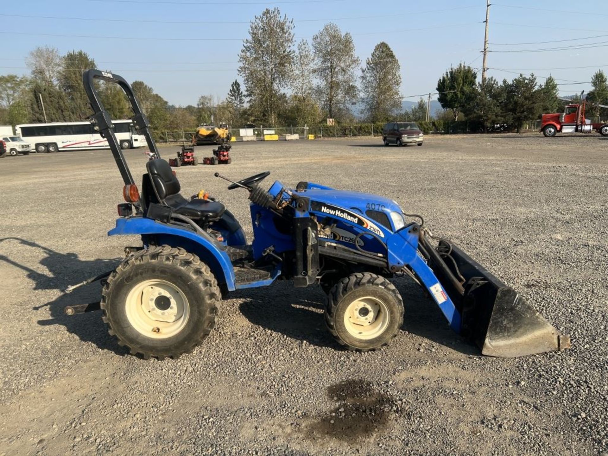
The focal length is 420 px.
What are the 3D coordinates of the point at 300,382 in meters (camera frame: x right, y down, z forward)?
(-0.03, 1.15, 3.15)

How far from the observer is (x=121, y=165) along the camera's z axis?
383 cm

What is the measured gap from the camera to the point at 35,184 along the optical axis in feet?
48.8

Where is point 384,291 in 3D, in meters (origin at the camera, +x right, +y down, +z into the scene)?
(0.64, 0.50, 3.33)

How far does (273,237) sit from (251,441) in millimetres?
1781

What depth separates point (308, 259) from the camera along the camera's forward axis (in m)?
3.48

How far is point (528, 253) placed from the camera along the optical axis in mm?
5789

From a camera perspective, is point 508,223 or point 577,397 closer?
point 577,397

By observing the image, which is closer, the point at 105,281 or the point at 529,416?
the point at 529,416

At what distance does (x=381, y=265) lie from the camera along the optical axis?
139 inches

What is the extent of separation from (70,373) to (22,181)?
15595 mm

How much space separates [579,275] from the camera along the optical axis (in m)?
4.96

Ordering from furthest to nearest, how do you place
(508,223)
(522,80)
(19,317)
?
(522,80), (508,223), (19,317)

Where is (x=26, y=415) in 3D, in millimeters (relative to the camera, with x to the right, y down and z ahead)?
(-1892, 1278, 2877)

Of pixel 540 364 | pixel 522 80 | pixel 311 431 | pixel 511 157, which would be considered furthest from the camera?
pixel 522 80

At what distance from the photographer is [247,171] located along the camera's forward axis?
1734 cm

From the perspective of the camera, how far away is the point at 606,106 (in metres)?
34.2

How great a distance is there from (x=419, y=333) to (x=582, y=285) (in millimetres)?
2259

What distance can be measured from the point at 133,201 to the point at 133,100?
1.39 metres

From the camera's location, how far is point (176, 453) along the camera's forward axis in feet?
8.21

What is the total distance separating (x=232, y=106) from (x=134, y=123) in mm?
63194

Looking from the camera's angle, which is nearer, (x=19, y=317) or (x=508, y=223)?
(x=19, y=317)

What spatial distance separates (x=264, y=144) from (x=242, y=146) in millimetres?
2841
